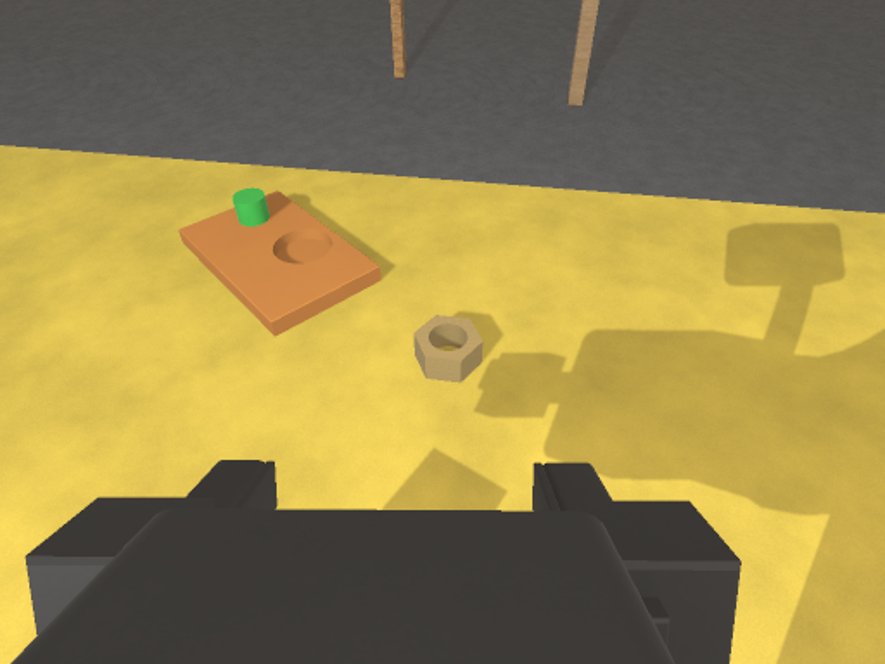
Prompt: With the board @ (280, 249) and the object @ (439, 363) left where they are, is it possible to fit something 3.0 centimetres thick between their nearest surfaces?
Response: Yep.

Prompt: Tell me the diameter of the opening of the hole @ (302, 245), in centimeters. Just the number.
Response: 3.8

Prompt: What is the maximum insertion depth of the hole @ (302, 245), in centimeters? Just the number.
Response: 0.8

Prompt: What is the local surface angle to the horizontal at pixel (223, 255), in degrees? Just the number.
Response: 0

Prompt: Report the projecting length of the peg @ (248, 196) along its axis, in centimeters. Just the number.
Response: 1.7

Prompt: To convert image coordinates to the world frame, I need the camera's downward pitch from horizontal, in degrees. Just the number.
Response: 44

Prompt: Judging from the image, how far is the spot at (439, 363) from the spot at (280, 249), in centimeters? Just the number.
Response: 15.5

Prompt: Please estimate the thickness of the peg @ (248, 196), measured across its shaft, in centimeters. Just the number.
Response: 2.1

